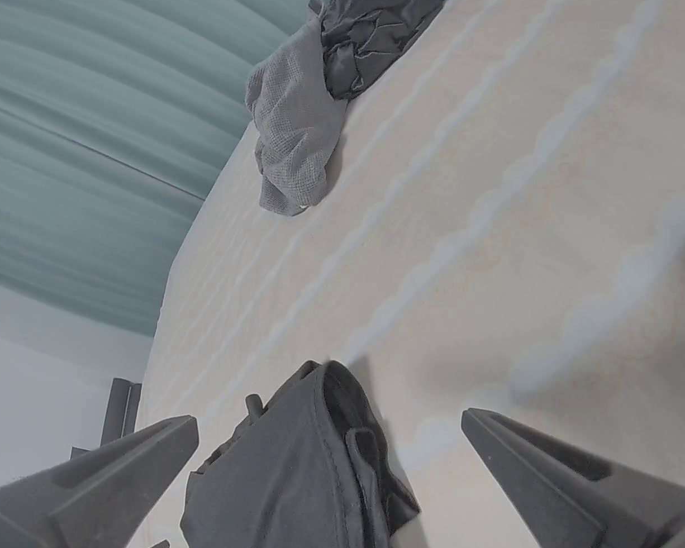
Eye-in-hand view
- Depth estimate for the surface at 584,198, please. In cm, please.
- About 10.7 centimetres
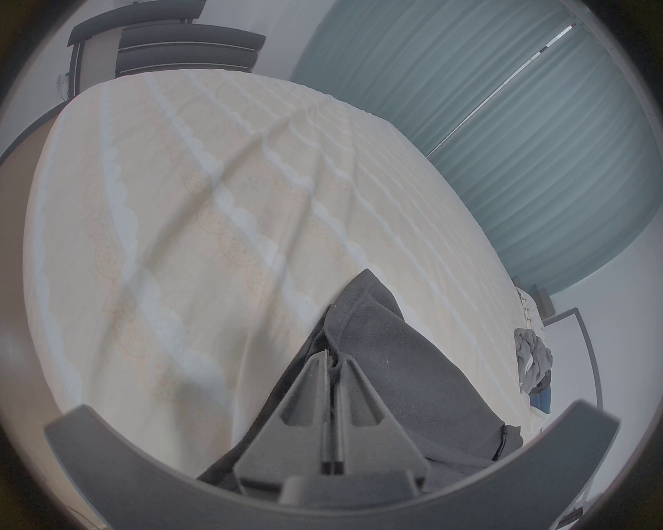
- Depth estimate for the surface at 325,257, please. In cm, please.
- About 14.5 centimetres
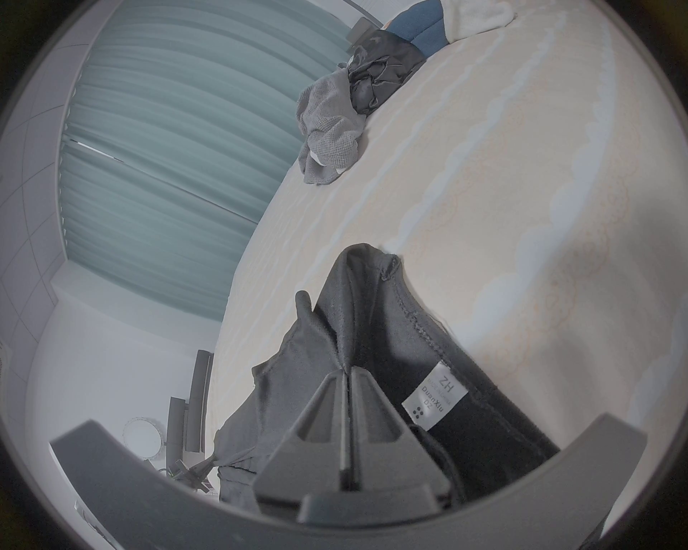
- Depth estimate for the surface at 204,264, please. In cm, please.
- About 164.2 centimetres
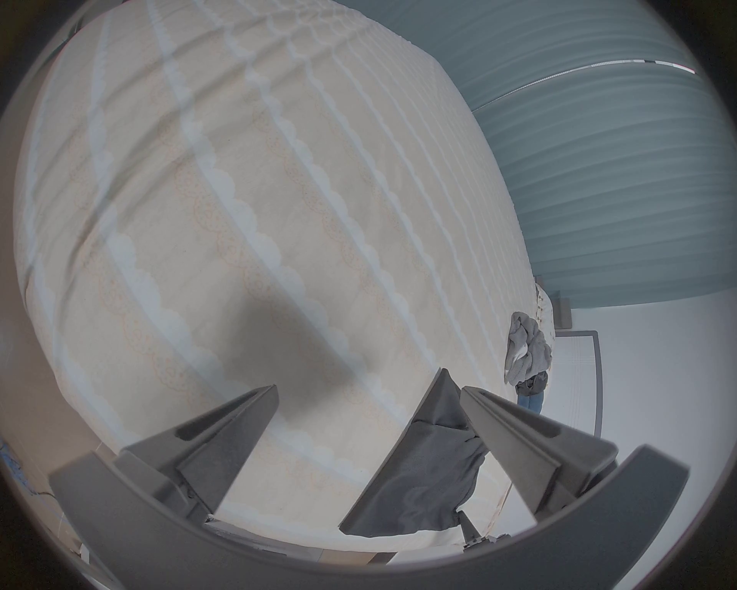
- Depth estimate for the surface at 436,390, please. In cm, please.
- About 22.3 centimetres
